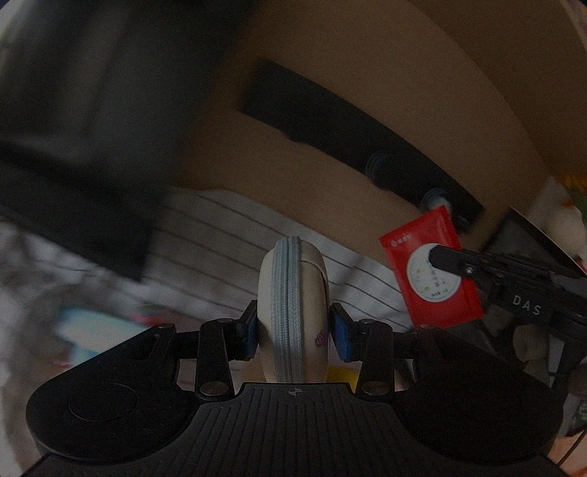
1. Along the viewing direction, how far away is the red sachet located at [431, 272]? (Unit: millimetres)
218 mm.
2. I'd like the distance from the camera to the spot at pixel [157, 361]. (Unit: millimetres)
66 mm.
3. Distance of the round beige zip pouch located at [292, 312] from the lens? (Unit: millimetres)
115 mm.
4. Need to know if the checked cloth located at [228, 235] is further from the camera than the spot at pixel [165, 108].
Yes.
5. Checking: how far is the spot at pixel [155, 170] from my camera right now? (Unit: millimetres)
249 mm.
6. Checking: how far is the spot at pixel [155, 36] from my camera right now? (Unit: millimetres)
178 mm.
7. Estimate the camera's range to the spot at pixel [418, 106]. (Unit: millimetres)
343 mm.
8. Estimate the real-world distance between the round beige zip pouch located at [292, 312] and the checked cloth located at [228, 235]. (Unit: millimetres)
329 mm.
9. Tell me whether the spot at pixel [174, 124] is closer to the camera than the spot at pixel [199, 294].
Yes.
